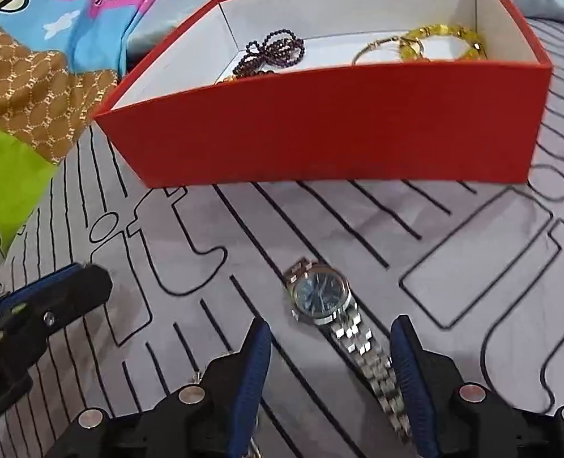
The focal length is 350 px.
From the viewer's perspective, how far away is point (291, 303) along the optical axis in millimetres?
143

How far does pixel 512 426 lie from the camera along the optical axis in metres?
0.054

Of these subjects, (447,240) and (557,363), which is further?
(447,240)

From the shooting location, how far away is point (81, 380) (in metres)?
0.159

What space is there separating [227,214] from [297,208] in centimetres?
3.9

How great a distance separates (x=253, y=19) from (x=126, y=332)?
0.895 ft

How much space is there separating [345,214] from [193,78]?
18.2 cm

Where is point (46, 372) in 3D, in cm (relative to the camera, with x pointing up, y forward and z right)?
(-8.6, 17.0, -15.1)

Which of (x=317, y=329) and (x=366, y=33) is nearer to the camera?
(x=317, y=329)

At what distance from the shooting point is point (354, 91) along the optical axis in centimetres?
12.5

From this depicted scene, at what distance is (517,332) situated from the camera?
0.345 feet

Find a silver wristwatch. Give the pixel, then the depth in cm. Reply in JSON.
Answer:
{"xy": [322, 300], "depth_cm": 13.5}

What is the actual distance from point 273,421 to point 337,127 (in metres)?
0.121

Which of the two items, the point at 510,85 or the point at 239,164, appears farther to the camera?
the point at 239,164

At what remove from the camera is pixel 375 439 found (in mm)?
104

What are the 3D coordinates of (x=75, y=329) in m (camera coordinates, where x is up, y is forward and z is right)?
(-0.058, 0.179, -0.126)

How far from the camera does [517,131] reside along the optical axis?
4.49 inches

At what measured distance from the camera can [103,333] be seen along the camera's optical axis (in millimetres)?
170
